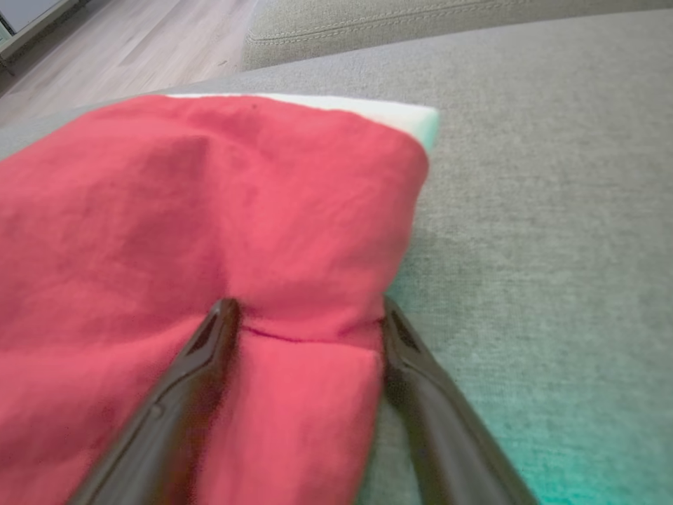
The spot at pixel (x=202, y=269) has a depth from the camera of 0.092 meters.
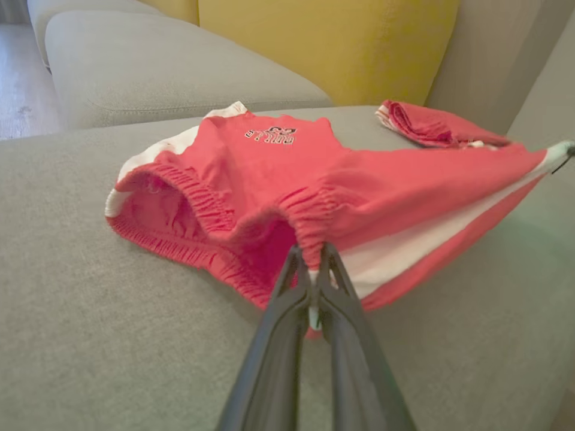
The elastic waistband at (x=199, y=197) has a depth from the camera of 0.171 meters.
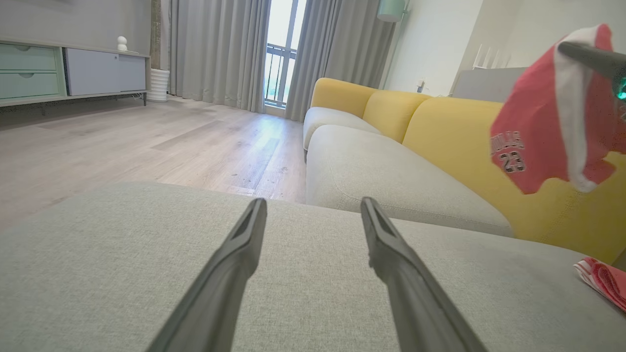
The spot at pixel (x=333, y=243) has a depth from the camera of 0.323 meters.
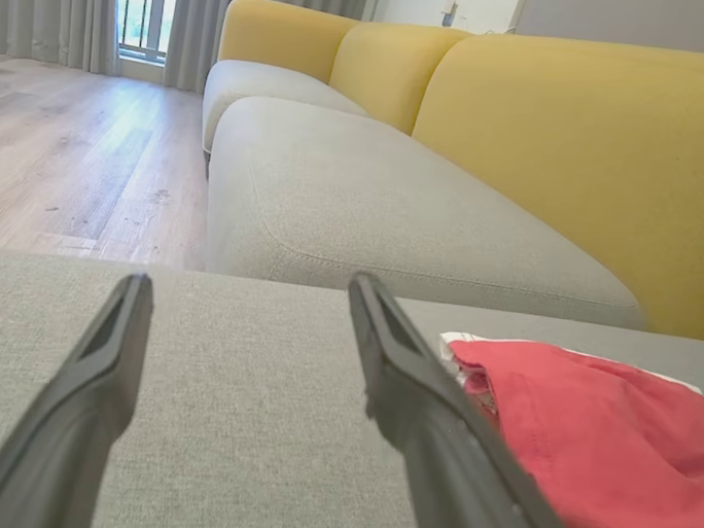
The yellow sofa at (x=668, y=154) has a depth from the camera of 0.833 meters.
